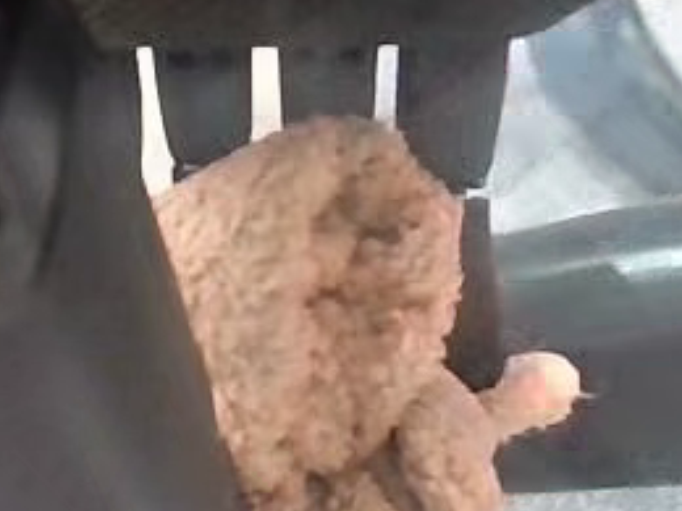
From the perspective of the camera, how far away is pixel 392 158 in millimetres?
93

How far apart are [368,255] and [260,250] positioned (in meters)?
0.013

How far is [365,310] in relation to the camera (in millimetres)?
94

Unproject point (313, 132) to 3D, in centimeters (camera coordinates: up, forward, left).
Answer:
(1.4, 9.3, 0.3)

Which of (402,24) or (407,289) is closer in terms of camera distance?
(402,24)

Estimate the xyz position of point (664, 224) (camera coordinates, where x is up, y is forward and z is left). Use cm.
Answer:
(0.8, 20.4, -7.8)

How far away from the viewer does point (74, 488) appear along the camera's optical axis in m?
0.070

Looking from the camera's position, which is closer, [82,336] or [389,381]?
[82,336]

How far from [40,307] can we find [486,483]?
6.0cm

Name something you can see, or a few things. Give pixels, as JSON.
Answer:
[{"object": "cloth", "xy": [331, 376]}]

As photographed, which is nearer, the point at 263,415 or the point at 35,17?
the point at 35,17

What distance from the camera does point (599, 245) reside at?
8.15 inches

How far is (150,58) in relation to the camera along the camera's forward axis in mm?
100

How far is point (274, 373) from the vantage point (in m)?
0.090

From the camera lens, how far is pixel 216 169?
0.310ft

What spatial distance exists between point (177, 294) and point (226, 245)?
1.3 cm

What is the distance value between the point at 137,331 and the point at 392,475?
0.040 meters

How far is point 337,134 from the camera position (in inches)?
3.63
